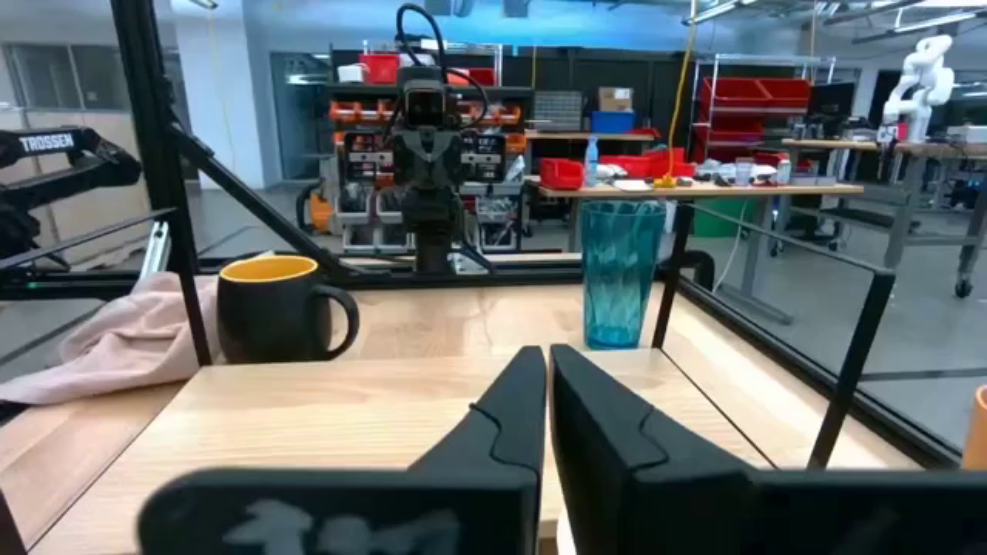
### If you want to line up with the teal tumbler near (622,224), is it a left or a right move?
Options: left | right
right

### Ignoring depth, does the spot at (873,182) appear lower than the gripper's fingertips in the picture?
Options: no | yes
no

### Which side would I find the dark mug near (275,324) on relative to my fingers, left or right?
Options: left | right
left

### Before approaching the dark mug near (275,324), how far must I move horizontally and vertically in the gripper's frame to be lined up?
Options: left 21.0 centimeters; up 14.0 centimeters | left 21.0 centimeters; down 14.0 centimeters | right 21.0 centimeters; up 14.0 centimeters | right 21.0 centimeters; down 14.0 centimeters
left 21.0 centimeters; down 14.0 centimeters

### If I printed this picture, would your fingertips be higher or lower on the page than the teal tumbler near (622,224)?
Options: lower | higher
lower

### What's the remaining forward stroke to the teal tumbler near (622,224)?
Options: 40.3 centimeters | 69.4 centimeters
40.3 centimeters

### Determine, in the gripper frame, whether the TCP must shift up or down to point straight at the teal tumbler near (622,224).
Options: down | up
down

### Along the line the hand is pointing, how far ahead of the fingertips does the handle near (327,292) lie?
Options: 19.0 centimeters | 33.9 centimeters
33.9 centimeters

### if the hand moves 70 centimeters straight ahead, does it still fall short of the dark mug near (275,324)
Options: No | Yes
No

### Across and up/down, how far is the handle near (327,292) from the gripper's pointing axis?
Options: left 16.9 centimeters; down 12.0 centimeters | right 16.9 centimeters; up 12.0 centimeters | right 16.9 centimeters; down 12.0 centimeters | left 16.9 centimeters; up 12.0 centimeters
left 16.9 centimeters; down 12.0 centimeters

